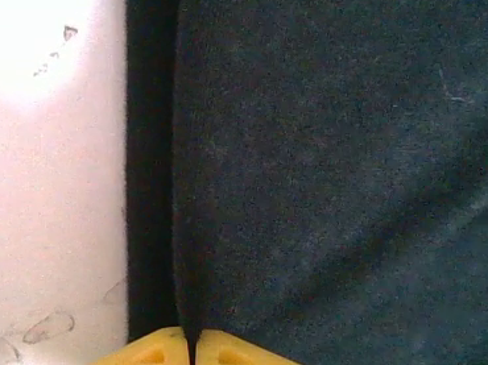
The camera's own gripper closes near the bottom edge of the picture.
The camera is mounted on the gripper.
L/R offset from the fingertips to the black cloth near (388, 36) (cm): right by 4.7
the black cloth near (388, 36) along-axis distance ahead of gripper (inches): 2.2
